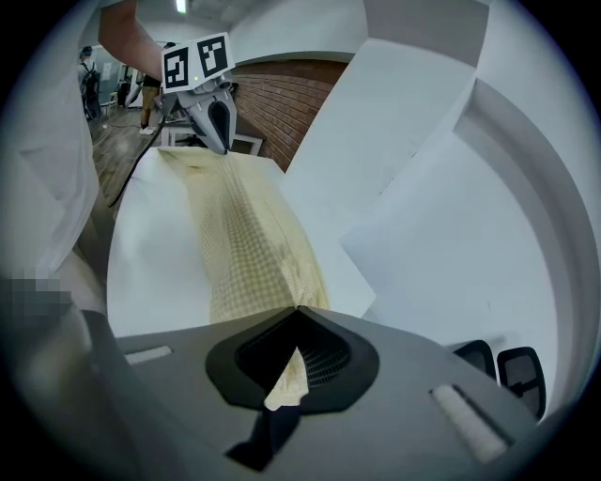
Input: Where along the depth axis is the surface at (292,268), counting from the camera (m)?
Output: ~0.317 metres
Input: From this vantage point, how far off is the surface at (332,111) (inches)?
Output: ~16.5 inches
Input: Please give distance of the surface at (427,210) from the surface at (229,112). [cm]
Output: ~65.0 centimetres
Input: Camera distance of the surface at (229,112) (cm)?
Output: ~19.4 centimetres
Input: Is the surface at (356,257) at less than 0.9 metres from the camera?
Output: Yes
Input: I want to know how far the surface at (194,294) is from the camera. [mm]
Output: ~197 millimetres
